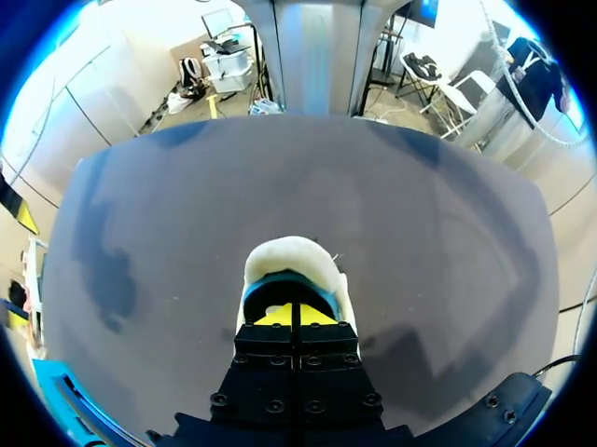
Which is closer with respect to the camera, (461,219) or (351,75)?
(461,219)

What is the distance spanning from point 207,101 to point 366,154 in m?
2.159

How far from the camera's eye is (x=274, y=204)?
23.3 centimetres

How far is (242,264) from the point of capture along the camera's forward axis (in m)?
0.207

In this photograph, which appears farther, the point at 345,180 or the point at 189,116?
the point at 189,116

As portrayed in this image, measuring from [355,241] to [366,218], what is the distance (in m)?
0.032

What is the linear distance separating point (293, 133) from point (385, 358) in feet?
1.059

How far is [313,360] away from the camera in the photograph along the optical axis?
0.065m

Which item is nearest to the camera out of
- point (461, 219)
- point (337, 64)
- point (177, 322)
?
point (177, 322)

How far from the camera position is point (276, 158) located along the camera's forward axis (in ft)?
0.854

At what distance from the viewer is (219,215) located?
231mm

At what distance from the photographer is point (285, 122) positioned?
291mm

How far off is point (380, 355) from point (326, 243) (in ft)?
0.454

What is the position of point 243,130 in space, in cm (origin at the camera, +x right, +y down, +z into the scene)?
(-8.8, -16.1, 28.9)

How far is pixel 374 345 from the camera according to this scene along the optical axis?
167 millimetres

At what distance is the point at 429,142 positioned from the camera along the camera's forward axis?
0.271m

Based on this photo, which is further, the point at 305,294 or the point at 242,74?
the point at 242,74

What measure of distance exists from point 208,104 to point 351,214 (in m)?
2.139

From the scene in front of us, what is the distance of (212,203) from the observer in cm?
23.9

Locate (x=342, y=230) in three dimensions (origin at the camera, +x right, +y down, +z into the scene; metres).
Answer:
(0.051, 0.003, 0.217)

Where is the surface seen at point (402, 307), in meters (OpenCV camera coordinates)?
(0.114, 0.086, 0.179)

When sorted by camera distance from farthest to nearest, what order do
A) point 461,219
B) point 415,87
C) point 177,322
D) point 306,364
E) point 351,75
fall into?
point 415,87, point 351,75, point 461,219, point 177,322, point 306,364

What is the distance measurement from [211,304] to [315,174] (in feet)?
0.659
